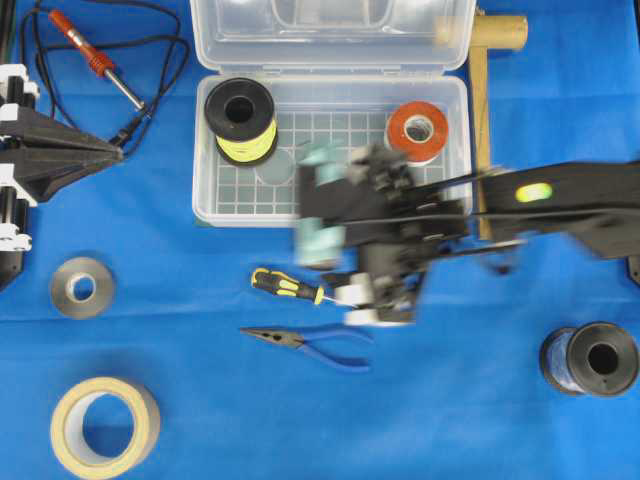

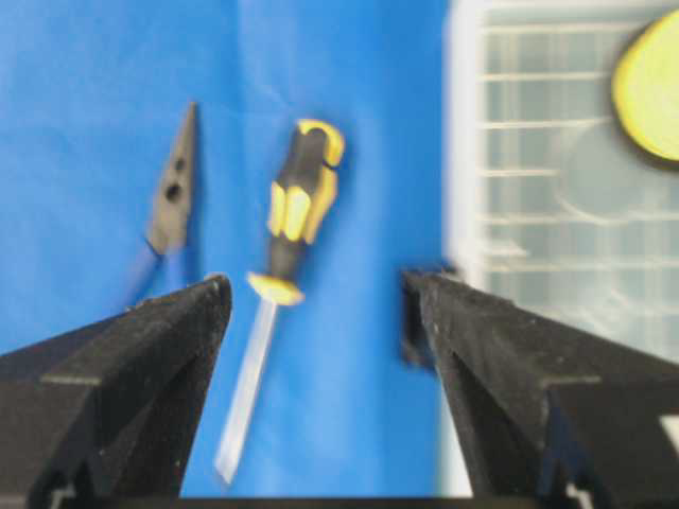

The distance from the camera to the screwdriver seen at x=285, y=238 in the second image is thirty-two centimetres.
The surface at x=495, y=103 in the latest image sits thirty-four centimetres from the camera.
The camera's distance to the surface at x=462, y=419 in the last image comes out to thirteen centimetres.
